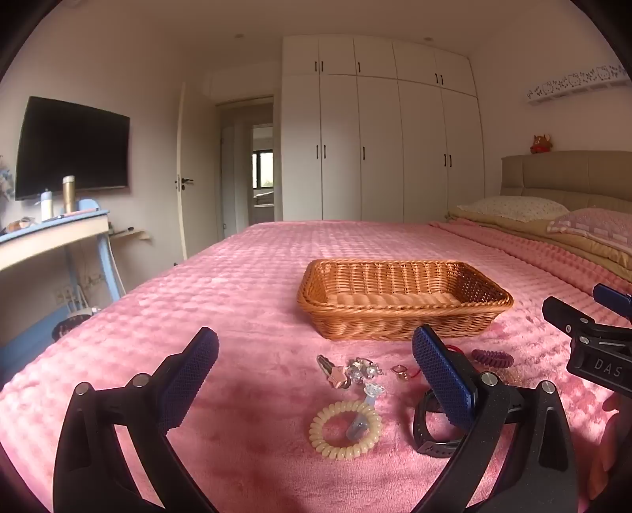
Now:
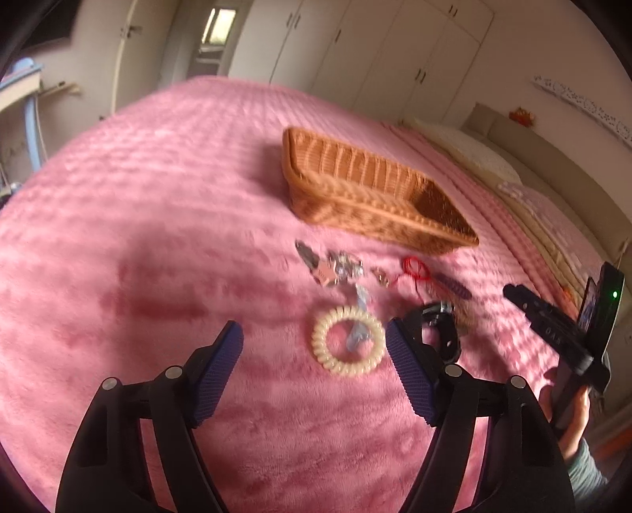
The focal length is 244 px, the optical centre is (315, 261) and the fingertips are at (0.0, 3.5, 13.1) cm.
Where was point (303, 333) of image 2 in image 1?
[304, 424]
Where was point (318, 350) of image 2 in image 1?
[312, 436]
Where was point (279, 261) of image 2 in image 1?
[298, 372]
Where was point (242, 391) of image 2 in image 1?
[237, 458]
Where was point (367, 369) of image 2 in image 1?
[356, 453]
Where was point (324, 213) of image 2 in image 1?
[342, 328]
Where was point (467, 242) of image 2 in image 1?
[498, 307]
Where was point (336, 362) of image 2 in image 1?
[326, 446]
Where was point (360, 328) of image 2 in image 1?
[359, 418]
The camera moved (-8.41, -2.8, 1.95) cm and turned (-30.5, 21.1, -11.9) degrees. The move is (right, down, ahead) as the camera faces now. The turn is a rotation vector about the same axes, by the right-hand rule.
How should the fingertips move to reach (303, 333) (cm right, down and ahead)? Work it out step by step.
Match in image 1: (304, 424)
Lens distortion: noticeable, but triangulation still works here
Corrected for the turn = (304, 424) rotated by (30.5, -21.1, 11.9) degrees = (198, 268)
Disparity in x = 198 - 303 = -105 px
Pixels from centre = 198 - 315 = -117 px
Depth = (focal length * move right - pixels from centre * move ahead) / disparity = (244 * (-8.41) - (-117) * 1.95) / (-105) = (-2052.04 - (-228.15)) / (-105) = -1823.89 / (-105) = 17.4 cm
Right of the camera ~ -0.9 cm
Down from the camera ~ 5.3 cm
Offset = (right, down, depth) - fingertips = (-0.9, 5.3, 17.4) - (0.0, 3.5, 13.1) = (-0.9, 1.8, 4.3) cm
Is that point where the fingertips would close? no
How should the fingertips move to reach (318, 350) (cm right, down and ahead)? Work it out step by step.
Match in image 1: (312, 436)
Lens distortion: noticeable, but triangulation still works here
Corrected for the turn = (312, 436) rotated by (30.5, -21.1, 11.9) degrees = (205, 277)
Disparity in x = 205 - 318 = -113 px
Pixels from centre = 205 - 315 = -110 px
Depth = (focal length * move right - pixels from centre * move ahead) / disparity = (244 * (-8.41) - (-110) * 1.95) / (-113) = (-2052.04 - (-214.5)) / (-113) = -1837.54 / (-113) = 16.3 cm
Right of the camera ~ 0.2 cm
Down from the camera ~ 6.2 cm
Offset = (right, down, depth) - fingertips = (0.2, 6.2, 16.3) - (0.0, 3.5, 13.1) = (0.2, 2.7, 3.2) cm
Is that point where the fingertips would close? no
